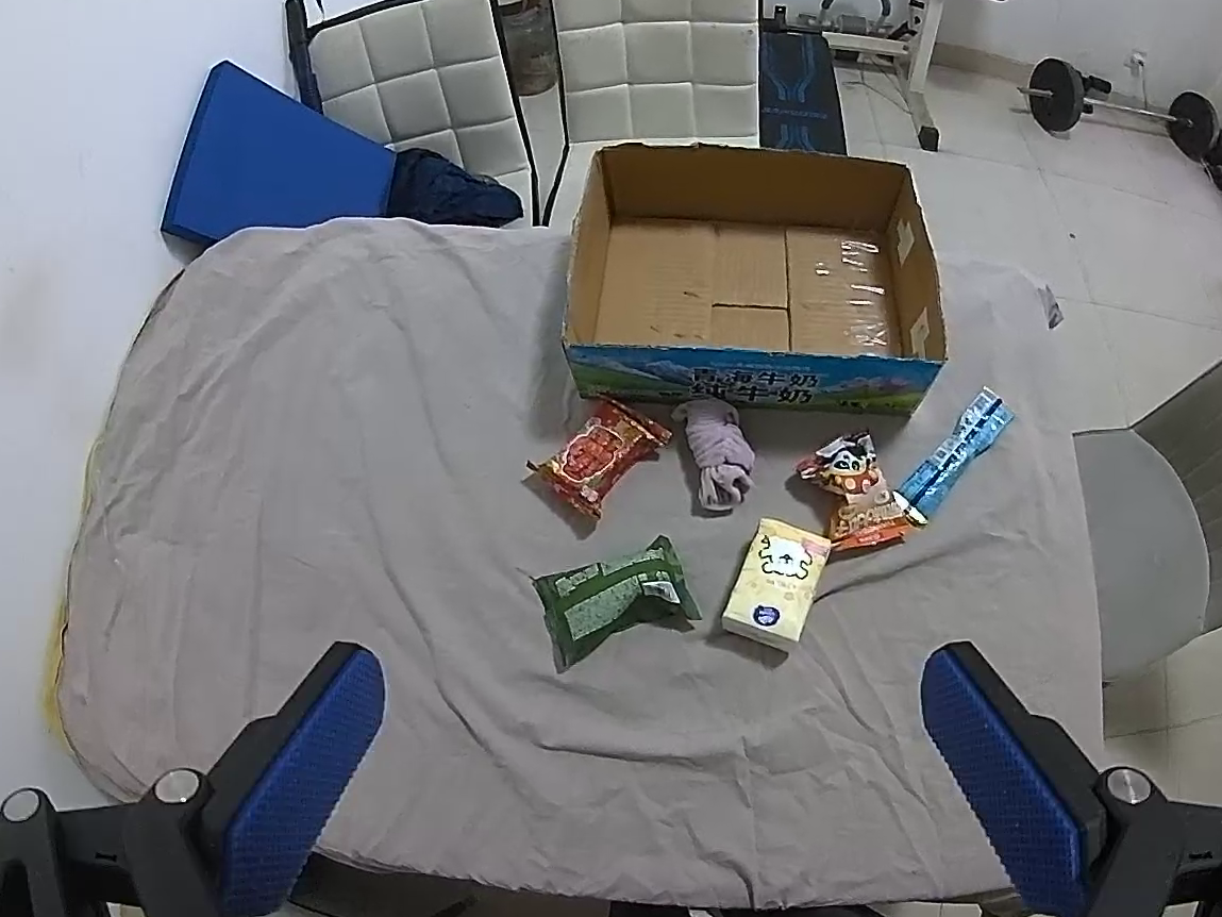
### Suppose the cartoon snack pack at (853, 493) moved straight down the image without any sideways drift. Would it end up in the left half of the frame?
No.

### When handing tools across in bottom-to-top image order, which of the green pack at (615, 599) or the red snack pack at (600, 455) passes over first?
The green pack.

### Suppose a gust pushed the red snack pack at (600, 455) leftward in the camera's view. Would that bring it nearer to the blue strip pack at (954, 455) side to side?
No.

